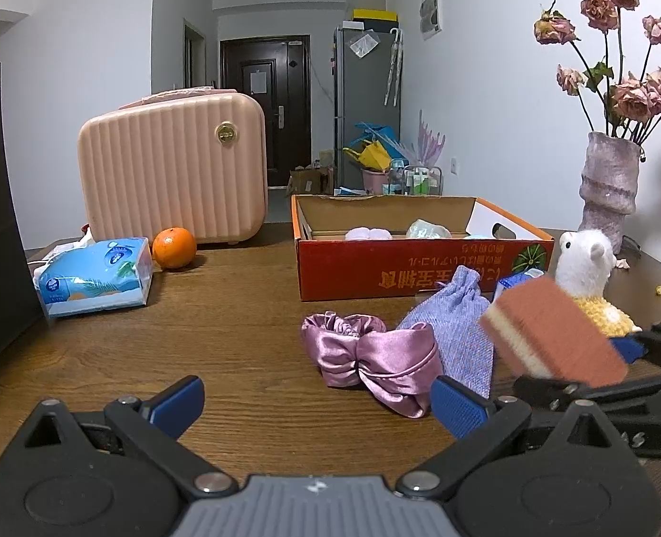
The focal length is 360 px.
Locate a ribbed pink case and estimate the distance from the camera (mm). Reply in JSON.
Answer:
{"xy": [173, 168], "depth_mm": 472}

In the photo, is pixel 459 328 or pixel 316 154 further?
pixel 316 154

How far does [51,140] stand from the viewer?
2.166 metres

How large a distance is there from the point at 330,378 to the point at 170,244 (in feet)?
1.014

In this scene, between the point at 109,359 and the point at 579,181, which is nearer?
the point at 109,359

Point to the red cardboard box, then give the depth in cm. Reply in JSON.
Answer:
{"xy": [416, 268], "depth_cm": 37.9}

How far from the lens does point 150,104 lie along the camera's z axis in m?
0.441

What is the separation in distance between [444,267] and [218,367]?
0.846 feet

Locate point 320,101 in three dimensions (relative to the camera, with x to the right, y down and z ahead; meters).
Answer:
(-0.113, -2.233, 4.382)

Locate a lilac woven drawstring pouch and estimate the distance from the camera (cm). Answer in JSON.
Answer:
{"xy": [458, 325], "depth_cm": 26.9}

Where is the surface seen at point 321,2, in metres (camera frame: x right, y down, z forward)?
(-0.076, -3.408, 3.597)

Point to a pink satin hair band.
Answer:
[368,359]

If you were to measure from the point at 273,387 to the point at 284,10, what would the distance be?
16.292 ft

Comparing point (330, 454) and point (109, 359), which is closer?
point (330, 454)

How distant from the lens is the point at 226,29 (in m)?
3.798

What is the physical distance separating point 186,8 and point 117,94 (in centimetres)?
136.9

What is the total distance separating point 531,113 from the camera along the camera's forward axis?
1089 millimetres

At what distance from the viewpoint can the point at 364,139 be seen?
2712 mm

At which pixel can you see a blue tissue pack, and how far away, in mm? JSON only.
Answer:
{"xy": [95, 278], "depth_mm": 334}

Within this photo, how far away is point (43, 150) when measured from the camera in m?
2.187

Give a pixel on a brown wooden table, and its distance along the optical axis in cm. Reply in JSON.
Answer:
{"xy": [235, 297], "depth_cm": 39.5}

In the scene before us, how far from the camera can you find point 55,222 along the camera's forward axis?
8.076 ft

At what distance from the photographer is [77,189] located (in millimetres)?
2384
